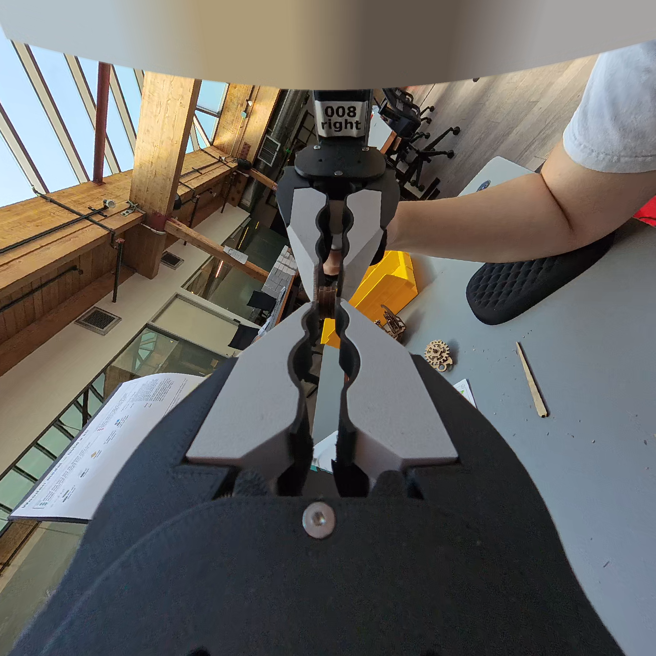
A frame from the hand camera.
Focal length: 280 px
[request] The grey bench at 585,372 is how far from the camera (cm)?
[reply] 29 centimetres
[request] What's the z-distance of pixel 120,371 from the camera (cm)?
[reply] 414 centimetres
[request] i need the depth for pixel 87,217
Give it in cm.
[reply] 373 centimetres
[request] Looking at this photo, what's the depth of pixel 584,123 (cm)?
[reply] 26 centimetres
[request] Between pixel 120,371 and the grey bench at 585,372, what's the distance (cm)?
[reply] 517 centimetres
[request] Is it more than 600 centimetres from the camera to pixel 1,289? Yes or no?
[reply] no
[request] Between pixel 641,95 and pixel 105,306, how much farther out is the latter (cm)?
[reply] 429 centimetres
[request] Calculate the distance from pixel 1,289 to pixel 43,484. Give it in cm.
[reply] 352 centimetres
